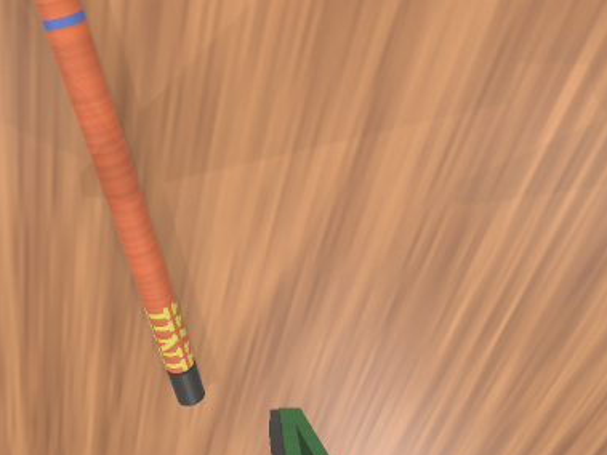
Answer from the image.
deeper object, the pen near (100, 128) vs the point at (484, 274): point at (484, 274)
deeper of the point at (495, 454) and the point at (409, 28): point at (495, 454)
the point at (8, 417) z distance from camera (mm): 159
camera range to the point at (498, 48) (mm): 122
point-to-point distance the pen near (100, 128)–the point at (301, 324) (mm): 67
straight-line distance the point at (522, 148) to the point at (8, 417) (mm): 143
